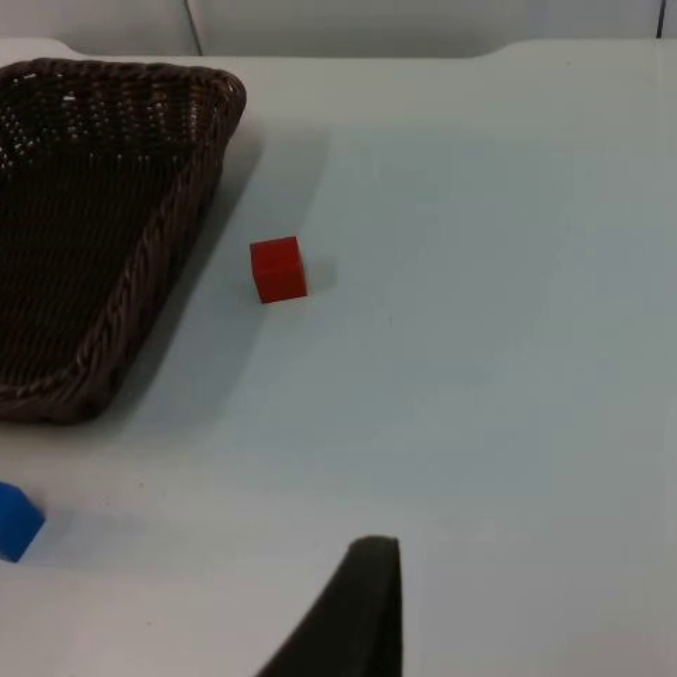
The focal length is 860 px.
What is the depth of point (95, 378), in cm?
45.6
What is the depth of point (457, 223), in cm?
60.0
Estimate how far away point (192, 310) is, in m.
0.558
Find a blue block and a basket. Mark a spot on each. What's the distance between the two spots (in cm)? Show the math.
Blue block: at (13, 518), depth ≈ 43.4 cm
Basket: at (105, 151), depth ≈ 65.7 cm
Offset across the image ≈ 24.2 cm
Depth offset = 65.7 - 43.4 = 22.3 cm
Straight-line distance = √(offset across the image² + depth offset²) = √(24.2² + 22.3²) = 32.9 cm
